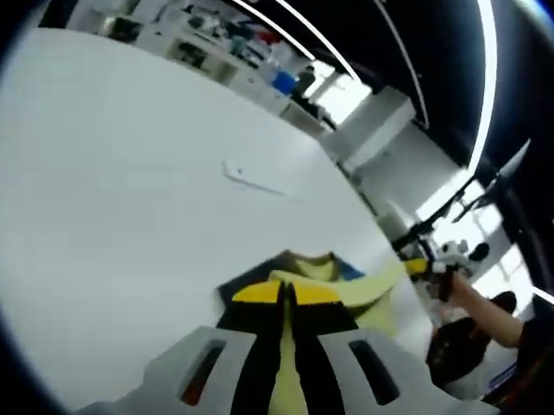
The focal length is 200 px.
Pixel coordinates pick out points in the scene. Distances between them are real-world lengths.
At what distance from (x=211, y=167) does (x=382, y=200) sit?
469.4cm

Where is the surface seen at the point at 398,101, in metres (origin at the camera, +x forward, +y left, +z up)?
(3.245, -2.650, 2.279)

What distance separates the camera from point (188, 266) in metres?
0.178

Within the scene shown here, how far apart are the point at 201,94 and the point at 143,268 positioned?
20.88 inches

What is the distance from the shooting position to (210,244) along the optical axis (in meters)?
0.215

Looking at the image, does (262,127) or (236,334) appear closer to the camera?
(236,334)

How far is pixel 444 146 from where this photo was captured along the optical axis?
127.99 inches

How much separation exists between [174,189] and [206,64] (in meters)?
4.368

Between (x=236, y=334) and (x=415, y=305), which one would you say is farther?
(x=415, y=305)

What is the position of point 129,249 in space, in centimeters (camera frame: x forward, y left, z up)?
(14.3, 13.6, -4.1)

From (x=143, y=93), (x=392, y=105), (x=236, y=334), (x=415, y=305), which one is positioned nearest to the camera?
(x=236, y=334)

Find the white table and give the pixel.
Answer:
(109, 175)

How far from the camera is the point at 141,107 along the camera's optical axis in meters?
0.270

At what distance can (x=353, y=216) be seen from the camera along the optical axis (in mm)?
636

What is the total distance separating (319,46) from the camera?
4.327 m

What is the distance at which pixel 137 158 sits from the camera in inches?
8.18

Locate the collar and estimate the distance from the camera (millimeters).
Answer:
(311, 261), 309 millimeters

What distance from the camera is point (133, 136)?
22.2cm

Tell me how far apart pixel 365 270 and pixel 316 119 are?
2.578m
